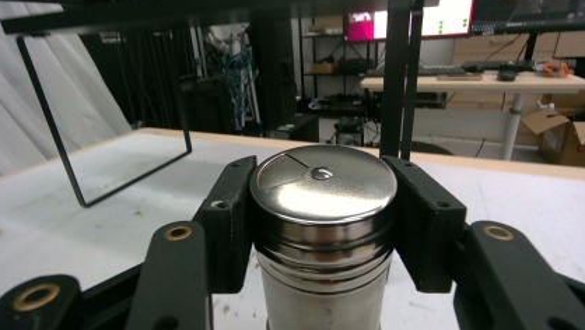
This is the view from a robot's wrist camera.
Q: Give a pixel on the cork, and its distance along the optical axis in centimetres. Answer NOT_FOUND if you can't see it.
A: NOT_FOUND
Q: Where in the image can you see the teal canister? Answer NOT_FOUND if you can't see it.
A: NOT_FOUND
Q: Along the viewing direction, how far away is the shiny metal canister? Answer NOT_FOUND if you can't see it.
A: 7.1 centimeters
